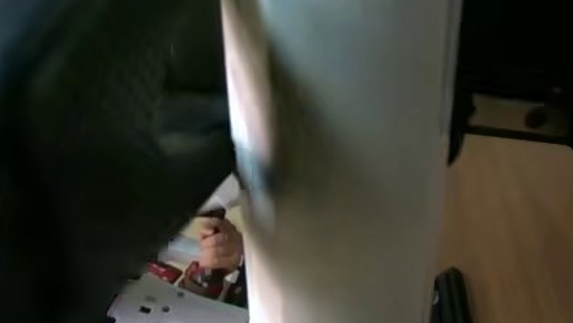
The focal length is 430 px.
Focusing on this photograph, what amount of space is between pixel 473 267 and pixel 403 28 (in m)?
0.55

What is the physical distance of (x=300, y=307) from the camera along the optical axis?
60 mm

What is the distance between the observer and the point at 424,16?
0.156 ft

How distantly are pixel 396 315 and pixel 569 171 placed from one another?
1.739 feet

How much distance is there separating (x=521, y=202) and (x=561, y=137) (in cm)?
47.0

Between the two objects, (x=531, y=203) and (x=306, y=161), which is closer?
(x=306, y=161)

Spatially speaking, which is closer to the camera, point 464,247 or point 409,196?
point 409,196

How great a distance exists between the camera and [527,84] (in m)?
0.10

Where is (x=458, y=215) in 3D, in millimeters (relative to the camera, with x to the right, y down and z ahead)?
(257, 80, 612)

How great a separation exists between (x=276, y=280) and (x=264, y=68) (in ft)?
0.10

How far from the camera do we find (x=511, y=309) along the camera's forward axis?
1.442ft

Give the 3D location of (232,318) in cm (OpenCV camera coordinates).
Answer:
(-4.3, 12.8, 35.0)

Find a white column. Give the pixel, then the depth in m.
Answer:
(349,174), 0.054 m

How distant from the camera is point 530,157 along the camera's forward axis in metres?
0.55

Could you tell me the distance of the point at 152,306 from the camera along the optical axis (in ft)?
1.11

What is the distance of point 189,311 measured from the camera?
0.34 metres

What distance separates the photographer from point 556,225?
0.45 meters

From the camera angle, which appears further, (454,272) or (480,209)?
(480,209)
